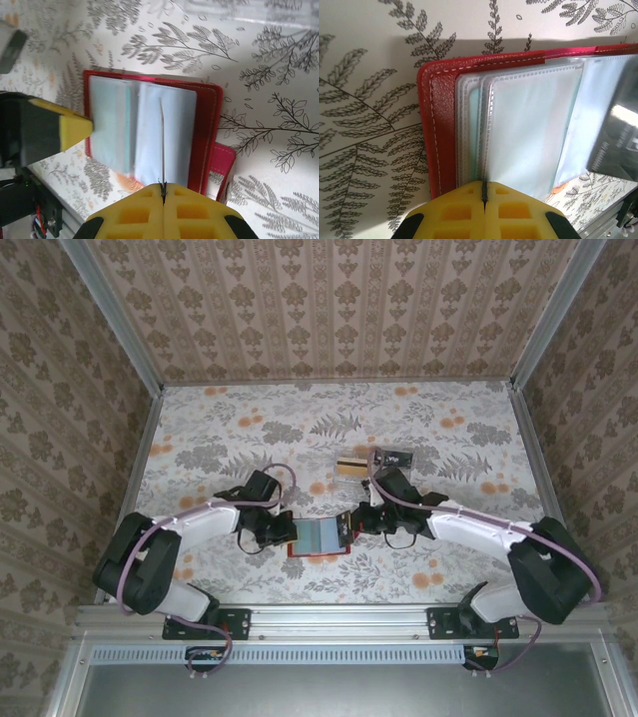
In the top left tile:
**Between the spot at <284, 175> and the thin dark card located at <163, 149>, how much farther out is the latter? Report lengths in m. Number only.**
0.041

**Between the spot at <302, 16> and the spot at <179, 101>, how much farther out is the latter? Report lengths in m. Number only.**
0.039

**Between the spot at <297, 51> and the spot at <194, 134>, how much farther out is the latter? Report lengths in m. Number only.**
0.043

